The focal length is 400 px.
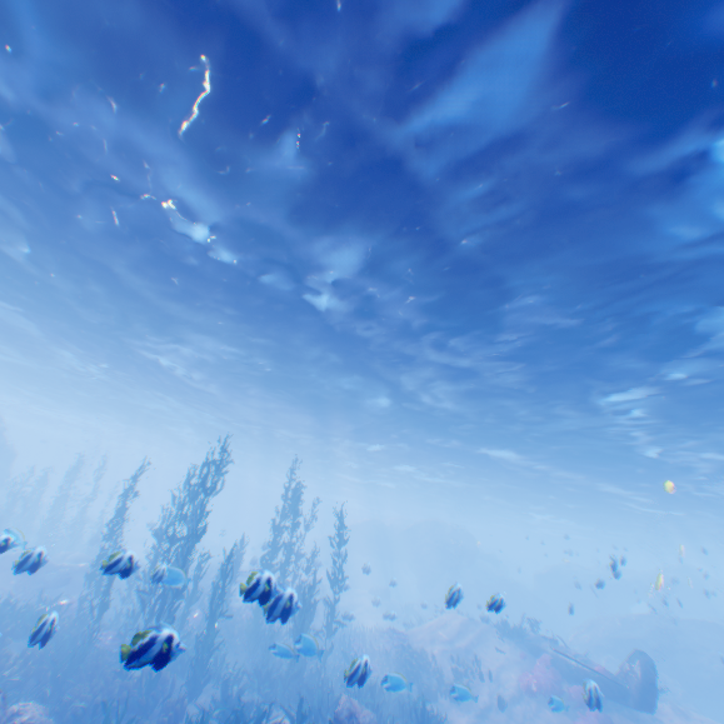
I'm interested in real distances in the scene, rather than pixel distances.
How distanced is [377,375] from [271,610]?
11569 mm

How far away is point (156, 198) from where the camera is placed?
999 centimetres

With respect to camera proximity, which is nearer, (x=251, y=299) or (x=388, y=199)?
(x=388, y=199)

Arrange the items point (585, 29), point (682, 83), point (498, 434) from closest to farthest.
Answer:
point (585, 29) → point (682, 83) → point (498, 434)

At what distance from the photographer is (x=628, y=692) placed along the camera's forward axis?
1456 cm

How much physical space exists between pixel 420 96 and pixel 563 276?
18.4ft

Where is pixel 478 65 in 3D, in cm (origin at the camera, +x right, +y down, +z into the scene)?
(175, -446, 623)

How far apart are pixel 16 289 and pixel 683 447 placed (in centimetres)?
2995

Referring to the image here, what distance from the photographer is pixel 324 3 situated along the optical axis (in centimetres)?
583

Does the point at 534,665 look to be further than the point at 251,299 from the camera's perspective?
Yes

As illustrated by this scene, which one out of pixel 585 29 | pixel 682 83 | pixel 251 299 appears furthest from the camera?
pixel 251 299

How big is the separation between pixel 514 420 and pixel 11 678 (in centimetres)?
2064

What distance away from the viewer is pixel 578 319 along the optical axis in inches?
451

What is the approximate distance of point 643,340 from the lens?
1181 centimetres

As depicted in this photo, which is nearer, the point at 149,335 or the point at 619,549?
the point at 149,335

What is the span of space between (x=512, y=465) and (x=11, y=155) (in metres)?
28.5

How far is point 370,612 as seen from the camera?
32.3 m

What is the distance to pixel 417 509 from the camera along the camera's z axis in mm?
63506

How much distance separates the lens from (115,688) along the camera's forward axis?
1159 centimetres

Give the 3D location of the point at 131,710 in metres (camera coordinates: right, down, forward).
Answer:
(-6.81, 10.34, 11.32)

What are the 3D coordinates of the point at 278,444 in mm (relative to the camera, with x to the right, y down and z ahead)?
(-7717, 7630, 36291)

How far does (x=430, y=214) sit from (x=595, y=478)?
24.5 metres

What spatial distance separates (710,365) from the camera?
12.4 metres
